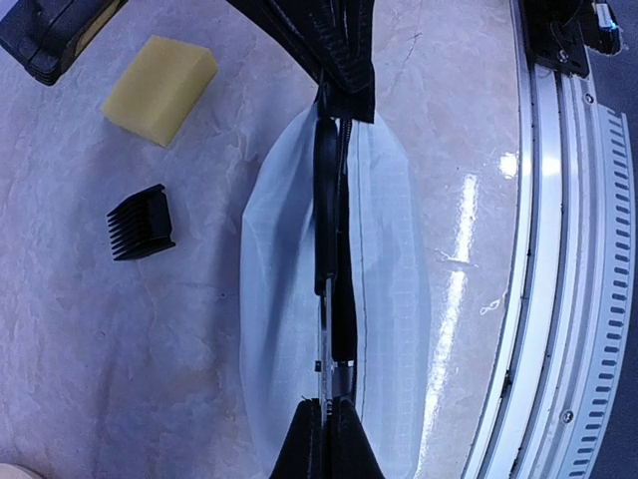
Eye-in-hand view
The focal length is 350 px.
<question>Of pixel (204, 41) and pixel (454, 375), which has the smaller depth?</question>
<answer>Pixel (454, 375).</answer>
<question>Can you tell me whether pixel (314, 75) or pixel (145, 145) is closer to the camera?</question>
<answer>Pixel (314, 75).</answer>
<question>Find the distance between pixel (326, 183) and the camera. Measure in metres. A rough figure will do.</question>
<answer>About 0.12 m.</answer>
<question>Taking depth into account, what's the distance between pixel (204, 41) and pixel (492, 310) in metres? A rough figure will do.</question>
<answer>About 0.34 m.</answer>
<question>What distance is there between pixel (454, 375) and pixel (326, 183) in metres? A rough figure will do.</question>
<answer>About 0.18 m.</answer>
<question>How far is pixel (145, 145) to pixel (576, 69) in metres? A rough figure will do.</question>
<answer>About 0.40 m.</answer>
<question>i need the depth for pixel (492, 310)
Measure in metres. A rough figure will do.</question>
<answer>About 0.23 m.</answer>
